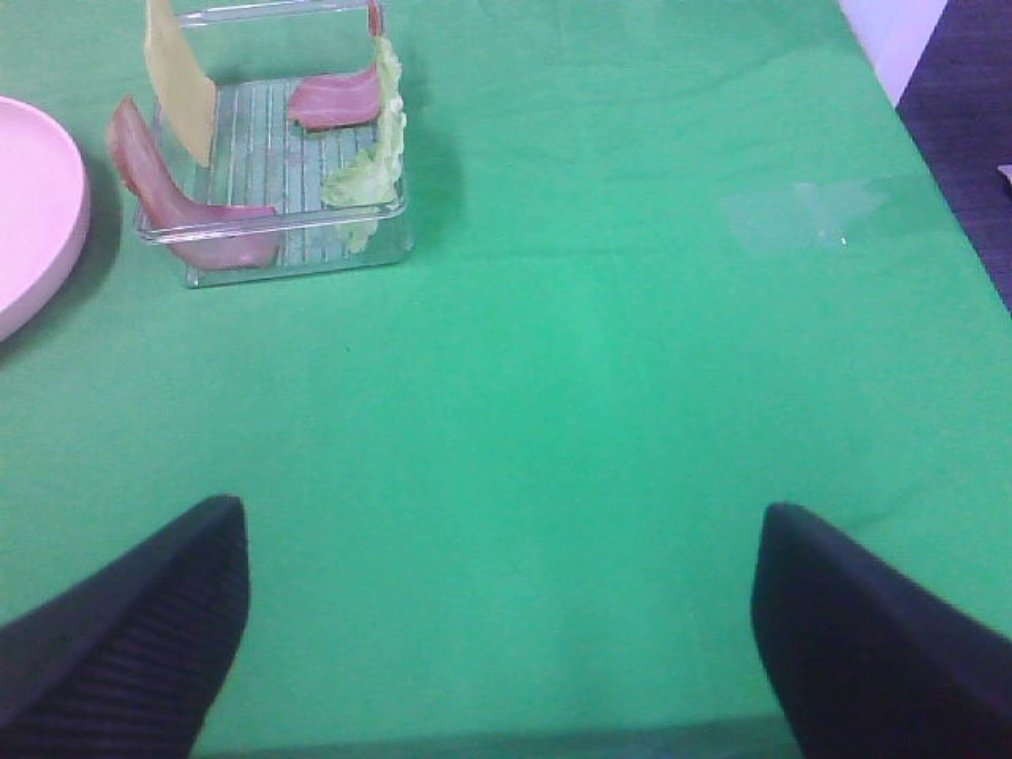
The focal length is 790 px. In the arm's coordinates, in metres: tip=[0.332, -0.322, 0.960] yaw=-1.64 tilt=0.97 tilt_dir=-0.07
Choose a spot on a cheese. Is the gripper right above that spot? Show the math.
Cheese: pixel (177, 78)
Going straight down, the gripper lands: below the picture
Gap right in the picture ≈ -0.182 m
Gap up in the picture ≈ 0.349 m
Picture right, in the arm's axes = (cos(yaw), sin(yaw)) = (cos(-1.64), sin(-1.64)) = (-0.069, -0.998)
Picture up, in the arm's axes = (-sin(yaw), cos(yaw)) = (0.998, -0.069)
Move = gap right * picture right + gap up * picture up = -0.182 * (-0.069, -0.998) + 0.349 * (0.998, -0.069) = (0.361, 0.158) m
Goal = tip + move = (0.332, -0.322) + (0.361, 0.158) = (0.693, -0.164) m
Length of the move = sqrt(0.361^2 + 0.158^2) = 0.394 m
Lined up (within 0.02 m)? 0.394 >= 0.02, so no
